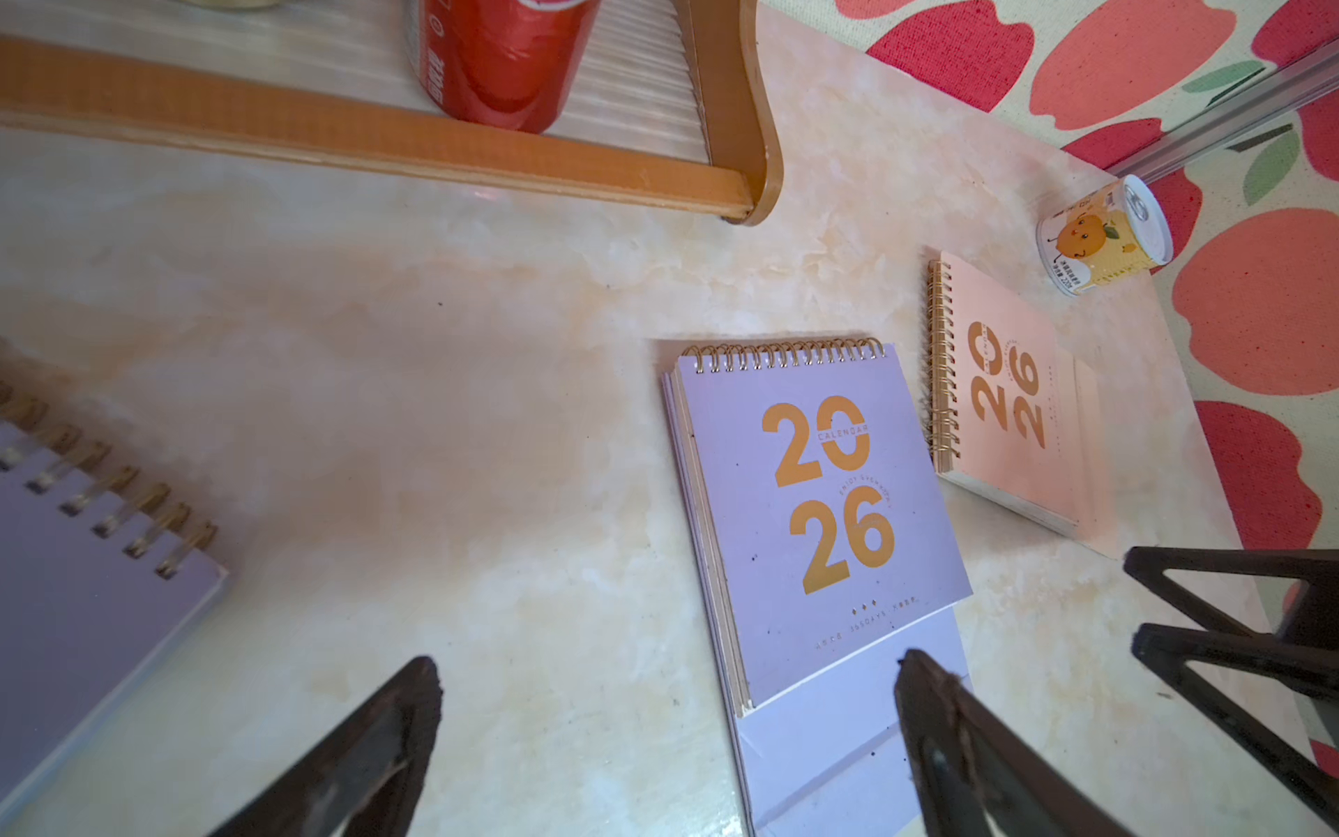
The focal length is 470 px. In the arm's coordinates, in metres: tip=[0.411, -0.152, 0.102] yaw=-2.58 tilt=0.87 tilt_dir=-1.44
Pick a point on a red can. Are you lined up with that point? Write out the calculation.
Red can: at (495, 54)
Going straight down, the gripper lands at: (555, 627)
Error right in the picture ≈ -0.046 m
Error up in the picture ≈ 0.173 m
Picture right, in the arm's axes = (cos(yaw), sin(yaw)) = (cos(-2.58), sin(-2.58)) = (-0.846, -0.533)
Picture up, in the arm's axes = (-sin(yaw), cos(yaw)) = (0.533, -0.846)
Move = error right × picture right + error up × picture up = -0.046 × (-0.846, -0.533) + 0.173 × (0.533, -0.846) = (0.131, -0.122) m
New position = tip + move = (0.411, -0.152) + (0.131, -0.122) = (0.542, -0.274) m
Distance to move = √(0.131² + (-0.122)²) = 0.179 m
Lined up (within 0.02 m)? 0.179 ≥ 0.02, so no
